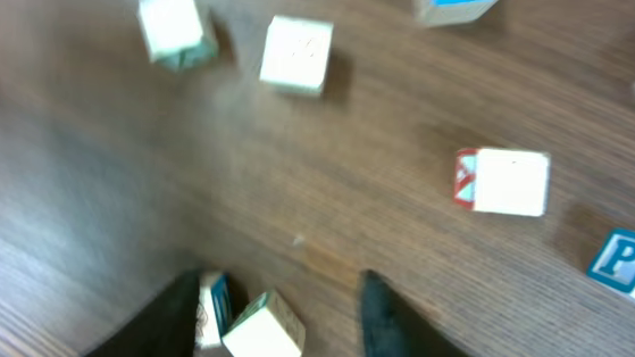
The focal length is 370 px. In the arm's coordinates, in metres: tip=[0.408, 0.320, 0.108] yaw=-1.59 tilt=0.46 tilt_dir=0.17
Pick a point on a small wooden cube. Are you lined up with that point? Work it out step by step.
Small wooden cube: pixel (267, 333)
Going straight down, the gripper lands at: (300, 218)
Offset right in the picture ≈ -0.015 m
Offset up in the picture ≈ -0.053 m
Picture right, in the arm's axes = (cos(yaw), sin(yaw)) = (cos(-1.59), sin(-1.59)) = (-0.019, -1.000)
Picture up, in the arm's axes = (-sin(yaw), cos(yaw)) = (1.000, -0.019)
Move = offset right × picture right + offset up × picture up = -0.015 × (-0.019, -1.000) + (-0.053) × (1.000, -0.019) = (-0.053, 0.016) m
Goal = tip + move = (0.408, 0.320) + (-0.053, 0.016) = (0.355, 0.336) m
Length of the move = √((-0.053)² + 0.016²) = 0.055 m
Lined up (within 0.02 m)? 0.055 ≥ 0.02, so no
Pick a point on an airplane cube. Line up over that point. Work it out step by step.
Airplane cube: pixel (502, 175)
Going straight down, the gripper lands at: (300, 218)
Offset right in the picture ≈ 0.095 m
Offset up in the picture ≈ 0.026 m
Picture right, in the arm's axes = (cos(yaw), sin(yaw)) = (cos(-1.59), sin(-1.59)) = (-0.019, -1.000)
Picture up, in the arm's axes = (-sin(yaw), cos(yaw)) = (1.000, -0.019)
Move = offset right × picture right + offset up × picture up = 0.095 × (-0.019, -1.000) + 0.026 × (1.000, -0.019) = (0.024, -0.095) m
Goal = tip + move = (0.408, 0.320) + (0.024, -0.095) = (0.432, 0.225) m
Length of the move = √(0.024² + (-0.095)²) = 0.098 m
Already lined up (within 0.02 m)? 0.098 ≥ 0.02, so no
